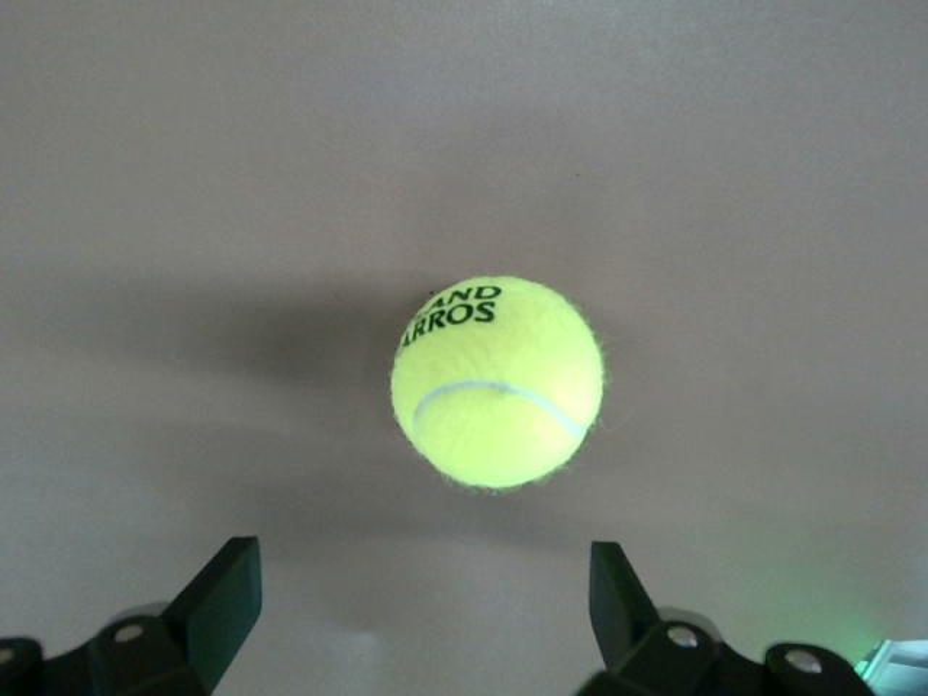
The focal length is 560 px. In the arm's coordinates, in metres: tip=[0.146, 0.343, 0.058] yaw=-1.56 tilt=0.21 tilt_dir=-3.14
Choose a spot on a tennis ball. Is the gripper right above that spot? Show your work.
Tennis ball: at (498, 366)
Where the gripper would land: (439, 443)
Gap right in the picture ~ 0.020 m
Gap up in the picture ~ 0.056 m
Picture right, in the arm's axes = (cos(yaw), sin(yaw)) = (cos(-1.56), sin(-1.56)) = (0.011, -1.000)
Picture up, in the arm's axes = (-sin(yaw), cos(yaw)) = (1.000, 0.011)
Move = gap right * picture right + gap up * picture up = 0.020 * (0.011, -1.000) + 0.056 * (1.000, 0.011) = (0.056, -0.019) m
Target = tip + move = (0.146, 0.343) + (0.056, -0.019) = (0.202, 0.324) m
Distance to move = sqrt(0.056**2 + (-0.019)**2) = 0.059 m
Lined up (within 0.02 m)? 0.059 >= 0.02, so no
